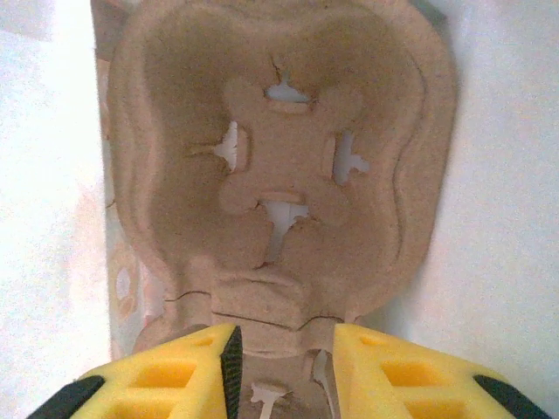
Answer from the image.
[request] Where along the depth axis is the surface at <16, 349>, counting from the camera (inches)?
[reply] 7.4 in
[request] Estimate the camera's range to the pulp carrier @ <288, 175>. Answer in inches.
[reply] 6.1 in
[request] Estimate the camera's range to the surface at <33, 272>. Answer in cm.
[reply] 17.1 cm
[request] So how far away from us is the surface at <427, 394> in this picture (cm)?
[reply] 5.7 cm
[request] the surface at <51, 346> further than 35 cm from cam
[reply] no
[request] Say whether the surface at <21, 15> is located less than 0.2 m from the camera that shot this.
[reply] yes
